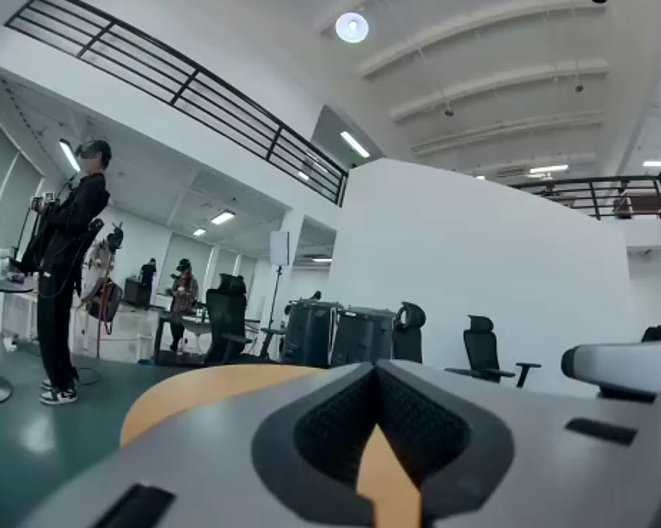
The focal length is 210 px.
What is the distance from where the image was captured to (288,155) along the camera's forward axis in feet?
11.553

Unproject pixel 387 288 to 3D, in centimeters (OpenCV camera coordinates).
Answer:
(77.9, 34.6, 292.9)

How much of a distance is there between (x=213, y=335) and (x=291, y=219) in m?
2.118

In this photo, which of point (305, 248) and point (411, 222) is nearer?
point (411, 222)

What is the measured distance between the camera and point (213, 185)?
3436mm

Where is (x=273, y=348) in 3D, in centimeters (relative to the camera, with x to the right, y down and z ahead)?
(-90.0, 130.2, 329.1)

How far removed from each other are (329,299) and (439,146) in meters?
6.076

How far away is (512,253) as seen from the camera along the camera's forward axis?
1868 mm

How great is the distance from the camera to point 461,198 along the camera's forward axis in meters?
2.448

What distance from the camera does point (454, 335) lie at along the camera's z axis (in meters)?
2.127

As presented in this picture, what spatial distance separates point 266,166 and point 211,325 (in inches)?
90.55

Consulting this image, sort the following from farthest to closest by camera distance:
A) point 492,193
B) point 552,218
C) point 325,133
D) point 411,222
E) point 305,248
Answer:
1. point 305,248
2. point 325,133
3. point 411,222
4. point 492,193
5. point 552,218

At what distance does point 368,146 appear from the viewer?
17.693 ft

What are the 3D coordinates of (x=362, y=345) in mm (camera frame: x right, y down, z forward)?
(304, 822, 2084)

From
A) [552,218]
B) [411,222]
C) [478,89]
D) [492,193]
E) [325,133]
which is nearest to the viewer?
[552,218]

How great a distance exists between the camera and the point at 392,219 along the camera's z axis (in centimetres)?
316.6

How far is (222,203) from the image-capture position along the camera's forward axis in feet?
13.591

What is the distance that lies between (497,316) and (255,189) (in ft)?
11.249

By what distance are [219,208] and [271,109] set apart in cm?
218.4

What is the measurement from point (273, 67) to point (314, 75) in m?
0.943

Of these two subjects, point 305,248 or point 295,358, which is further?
point 305,248

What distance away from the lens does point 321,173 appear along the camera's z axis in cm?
394.8

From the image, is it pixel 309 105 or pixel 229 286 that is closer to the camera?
pixel 229 286
